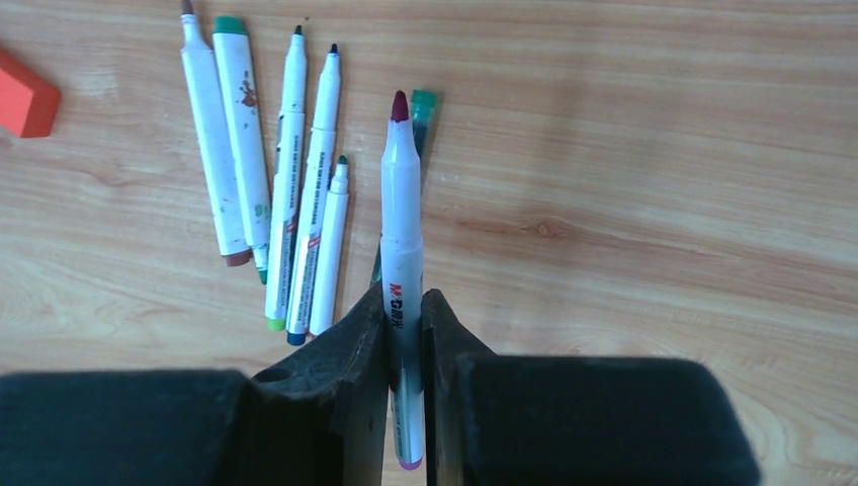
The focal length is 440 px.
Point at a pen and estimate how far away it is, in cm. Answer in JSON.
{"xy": [290, 122], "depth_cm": 17.5}
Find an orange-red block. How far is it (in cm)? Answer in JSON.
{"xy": [27, 93], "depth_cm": 18.9}
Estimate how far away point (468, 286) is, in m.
0.19
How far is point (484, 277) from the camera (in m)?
0.19
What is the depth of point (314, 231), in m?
0.18
